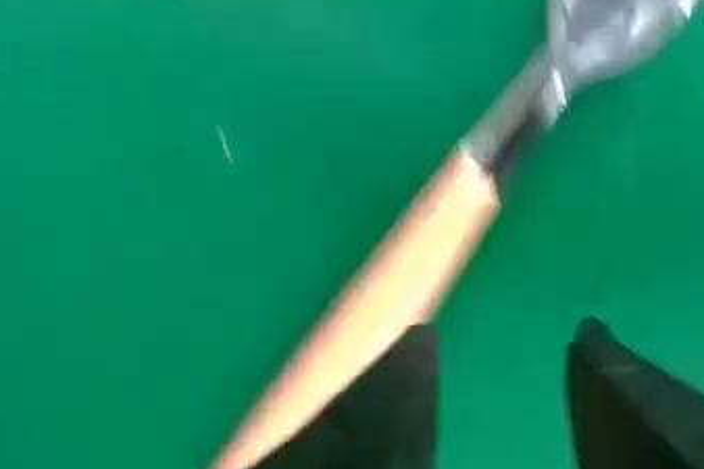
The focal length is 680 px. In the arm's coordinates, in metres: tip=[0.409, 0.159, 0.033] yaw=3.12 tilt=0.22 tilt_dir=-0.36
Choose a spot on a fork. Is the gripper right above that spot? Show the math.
Fork: at (415, 272)
Going straight down, the gripper lands at: (538, 298)
Offset right in the image ≈ -0.025 m
Offset up in the image ≈ 0.005 m
Image right, in the arm's axes = (cos(yaw), sin(yaw)) = (cos(3.12), sin(3.12)) = (-1.000, 0.022)
Image up, in the arm's axes = (-sin(yaw), cos(yaw)) = (-0.022, -1.000)
Move = offset right · image right + offset up · image up = -0.025 · (-1.000, 0.022) + 0.005 · (-0.022, -1.000) = (0.025, -0.006) m
New position = tip + move = (0.409, 0.159) + (0.025, -0.006) = (0.434, 0.153) m
Distance to move = √(0.025² + (-0.006)²) = 0.026 m
Lined up (within 0.02 m)? 0.026 ≥ 0.02, so no
